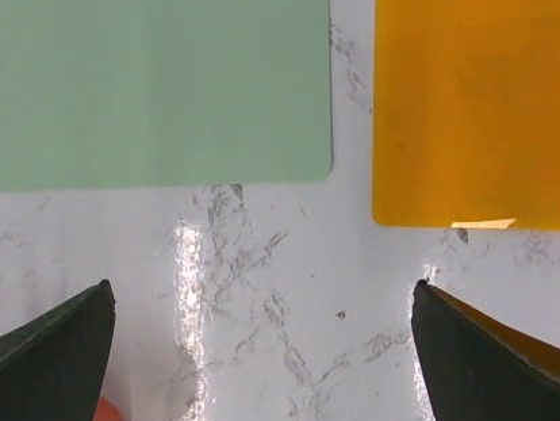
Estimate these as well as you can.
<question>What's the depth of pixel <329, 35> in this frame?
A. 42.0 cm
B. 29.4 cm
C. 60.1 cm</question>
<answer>B</answer>
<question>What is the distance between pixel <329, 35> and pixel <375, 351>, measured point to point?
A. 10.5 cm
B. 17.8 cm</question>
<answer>B</answer>
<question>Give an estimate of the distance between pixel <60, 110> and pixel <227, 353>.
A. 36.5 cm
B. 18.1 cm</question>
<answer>B</answer>
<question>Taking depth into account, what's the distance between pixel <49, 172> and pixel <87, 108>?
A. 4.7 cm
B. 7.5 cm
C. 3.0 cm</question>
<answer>A</answer>
